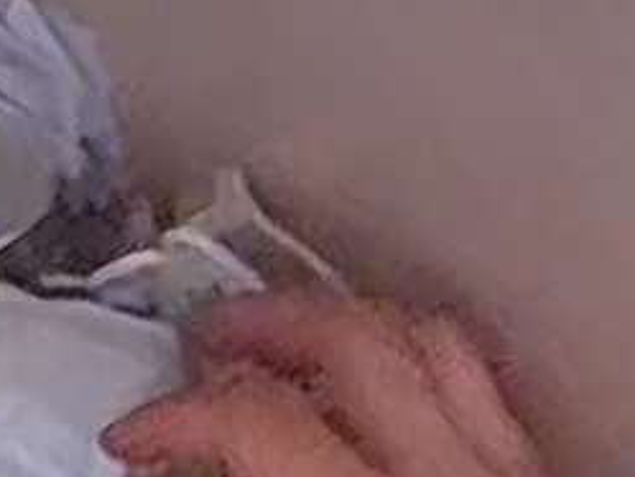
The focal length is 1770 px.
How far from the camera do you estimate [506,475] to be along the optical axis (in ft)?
1.17

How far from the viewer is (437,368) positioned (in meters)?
0.36

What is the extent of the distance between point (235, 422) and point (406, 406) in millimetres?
35

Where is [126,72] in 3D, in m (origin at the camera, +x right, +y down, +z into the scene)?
(-0.048, -0.042, 0.451)

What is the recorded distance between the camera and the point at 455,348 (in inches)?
14.57

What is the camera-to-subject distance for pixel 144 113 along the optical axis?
1.476ft

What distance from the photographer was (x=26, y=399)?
39.4cm

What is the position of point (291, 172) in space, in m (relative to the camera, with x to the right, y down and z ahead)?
(-0.006, -0.016, 0.420)

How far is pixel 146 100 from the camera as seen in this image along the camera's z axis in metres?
0.45

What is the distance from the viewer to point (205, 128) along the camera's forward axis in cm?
43.7

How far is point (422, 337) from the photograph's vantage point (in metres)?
0.37

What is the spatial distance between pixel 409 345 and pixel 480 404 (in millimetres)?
19

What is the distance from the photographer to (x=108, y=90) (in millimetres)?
459

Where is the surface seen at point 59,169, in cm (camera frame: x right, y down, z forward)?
(-6.8, -1.8, 46.9)
